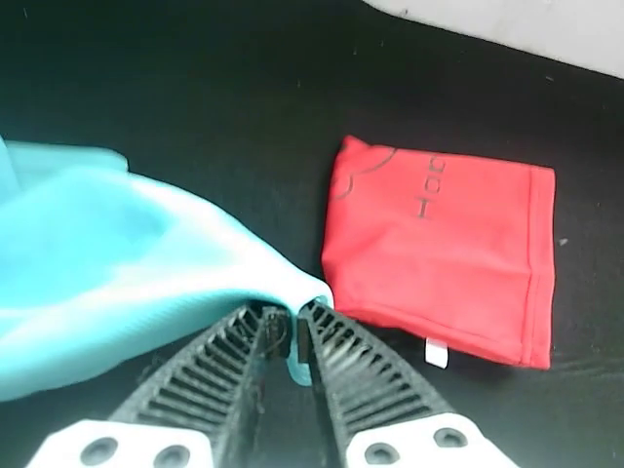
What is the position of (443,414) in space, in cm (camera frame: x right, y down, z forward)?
(2.5, 3.4, 8.1)

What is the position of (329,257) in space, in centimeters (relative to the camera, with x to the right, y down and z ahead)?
(1.4, 1.9, 28.4)

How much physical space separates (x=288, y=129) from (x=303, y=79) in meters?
0.050

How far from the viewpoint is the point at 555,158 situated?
38.4cm

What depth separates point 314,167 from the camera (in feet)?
1.071

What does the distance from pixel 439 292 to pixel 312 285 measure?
16.5 centimetres

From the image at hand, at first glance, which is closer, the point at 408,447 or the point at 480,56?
the point at 408,447

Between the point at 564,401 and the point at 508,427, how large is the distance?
4.9 centimetres

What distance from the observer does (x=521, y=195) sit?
0.316 meters

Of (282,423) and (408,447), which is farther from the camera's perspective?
(282,423)

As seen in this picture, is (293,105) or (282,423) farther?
(293,105)

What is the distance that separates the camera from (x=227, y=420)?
83mm

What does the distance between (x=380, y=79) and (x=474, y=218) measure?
0.145m

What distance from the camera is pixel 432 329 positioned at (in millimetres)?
268

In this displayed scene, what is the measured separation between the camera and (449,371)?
0.297 meters

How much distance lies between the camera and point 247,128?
1.071 ft

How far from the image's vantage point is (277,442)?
0.261 meters

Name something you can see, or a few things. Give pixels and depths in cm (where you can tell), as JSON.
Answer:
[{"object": "red shirt", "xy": [445, 253], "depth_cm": 29.0}, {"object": "turquoise shirt", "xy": [108, 264]}]
